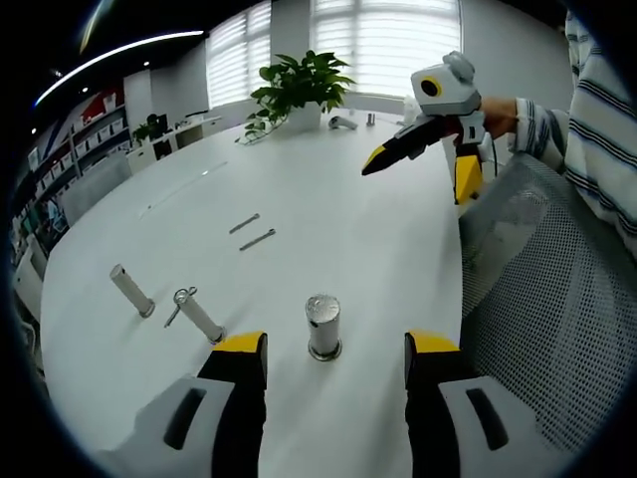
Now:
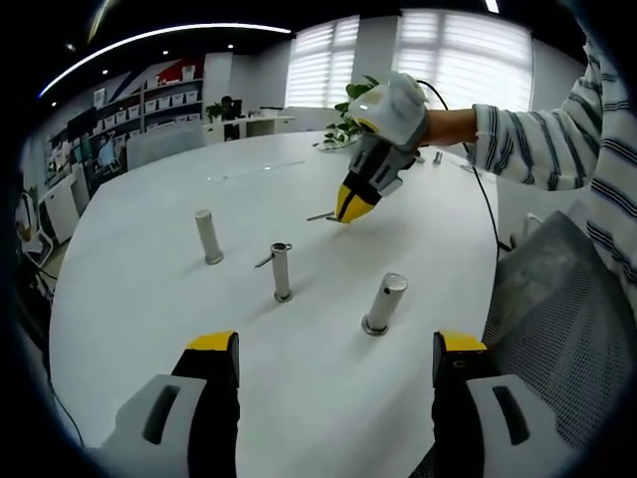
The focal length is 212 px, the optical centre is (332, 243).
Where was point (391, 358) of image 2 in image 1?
[354, 381]
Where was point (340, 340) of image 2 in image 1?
[290, 374]
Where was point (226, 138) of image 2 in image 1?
[158, 158]
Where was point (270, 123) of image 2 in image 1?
[197, 129]
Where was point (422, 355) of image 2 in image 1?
[391, 365]
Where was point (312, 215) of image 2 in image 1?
[236, 224]
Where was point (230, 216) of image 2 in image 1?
[156, 252]
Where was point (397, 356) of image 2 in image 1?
[361, 376]
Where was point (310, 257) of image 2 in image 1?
[237, 278]
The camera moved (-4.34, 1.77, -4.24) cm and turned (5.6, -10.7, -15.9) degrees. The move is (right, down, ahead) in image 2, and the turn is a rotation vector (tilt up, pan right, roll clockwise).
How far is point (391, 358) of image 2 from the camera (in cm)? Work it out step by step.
In image 1: (354, 381)
Lens distortion: too large to triangulate
Estimated depth: about 16.4 cm
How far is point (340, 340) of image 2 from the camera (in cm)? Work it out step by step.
In image 1: (290, 374)
Lens distortion: too large to triangulate
Estimated depth: about 17.7 cm
